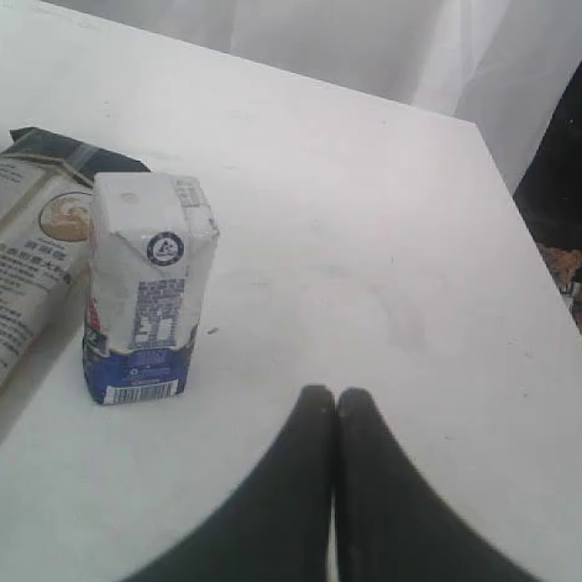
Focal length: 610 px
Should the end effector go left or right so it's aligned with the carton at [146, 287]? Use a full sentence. In this image, the carton at [146, 287] sits on the gripper's left.
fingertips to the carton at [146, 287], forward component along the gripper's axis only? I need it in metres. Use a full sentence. Counting only the direction the gripper points, the carton at [146, 287] is ahead of the jaw tips by 0.129 m.
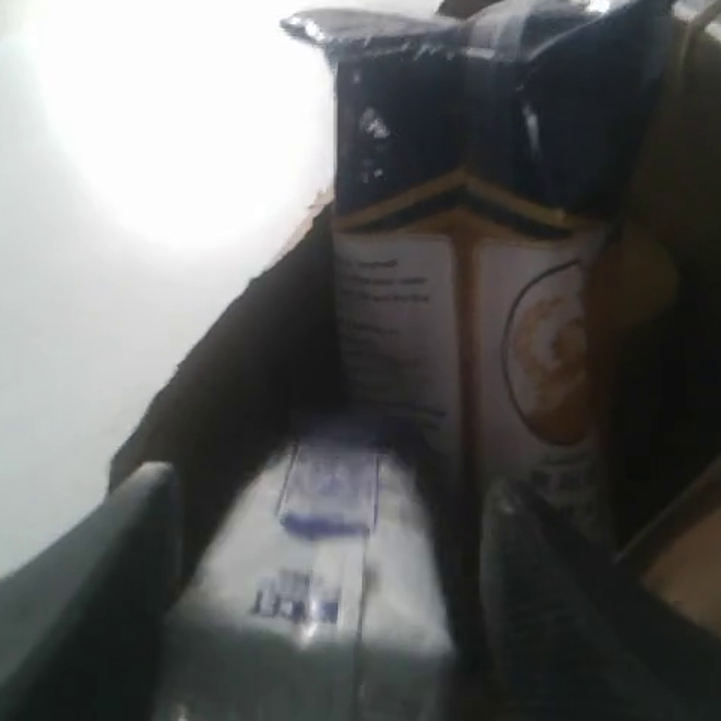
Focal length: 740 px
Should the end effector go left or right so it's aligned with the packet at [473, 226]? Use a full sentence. In this image, the packet at [473, 226] sits on the gripper's right.
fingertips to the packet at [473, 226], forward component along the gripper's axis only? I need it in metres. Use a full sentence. Counting only the direction the gripper points, the packet at [473, 226] is ahead of the jaw tips by 0.059 m.
